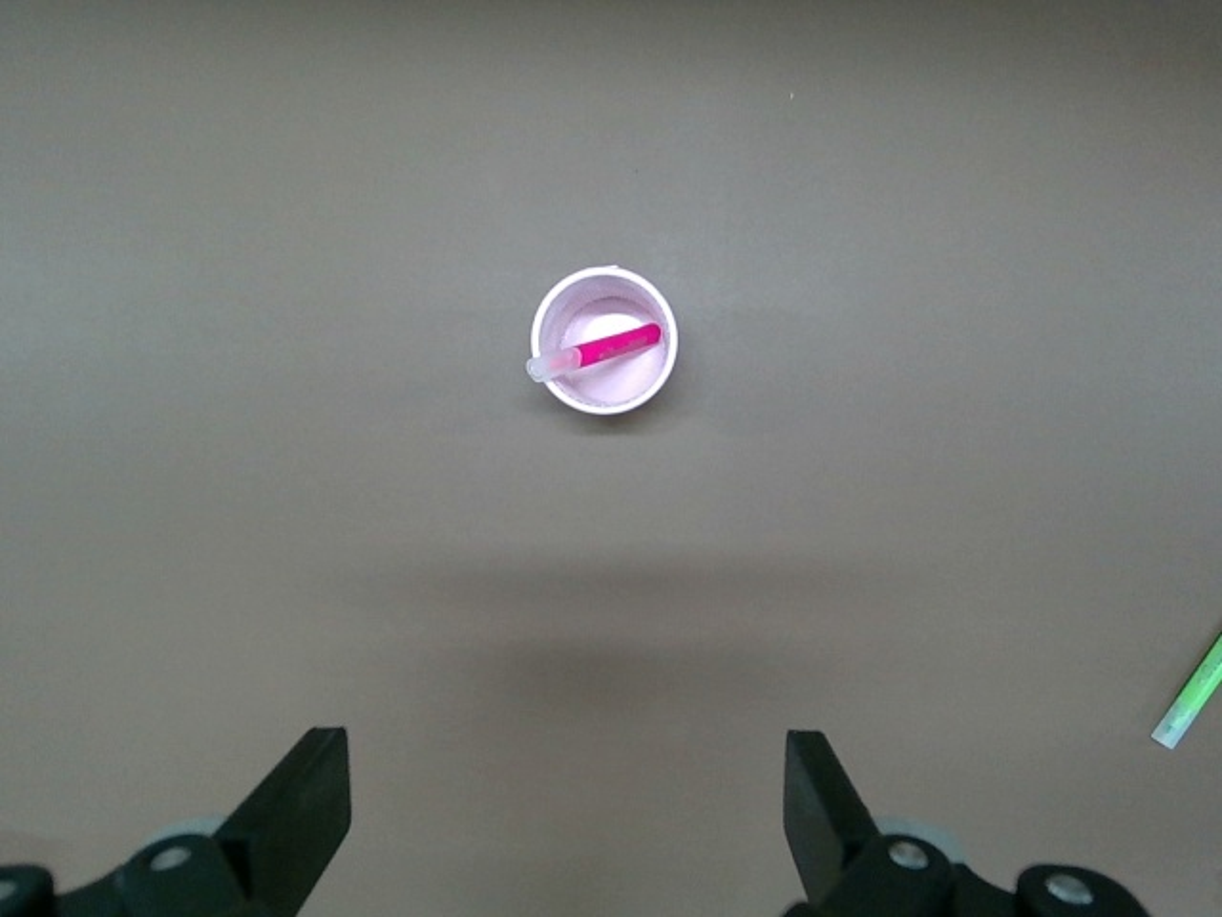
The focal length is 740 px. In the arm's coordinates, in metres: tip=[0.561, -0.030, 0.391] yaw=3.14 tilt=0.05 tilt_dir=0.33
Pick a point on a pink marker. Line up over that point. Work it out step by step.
Pink marker: pixel (554, 363)
Going straight down, the gripper lands at: (627, 494)
Error right in the image ≈ -0.039 m
Error up in the image ≈ 0.095 m
Image right, in the arm's axes = (cos(yaw), sin(yaw)) = (cos(3.14), sin(3.14)) = (-1.000, 0.002)
Image up, in the arm's axes = (-sin(yaw), cos(yaw)) = (-0.002, -1.000)
Move = error right * image right + error up * image up = -0.039 * (-1.000, 0.002) + 0.095 * (-0.002, -1.000) = (0.039, -0.095) m
New position = tip + move = (0.561, -0.030) + (0.039, -0.095) = (0.600, -0.125) m
Distance to move = sqrt(0.039^2 + (-0.095)^2) = 0.103 m
Already lined up (within 0.02 m)? 0.103 >= 0.02, so no
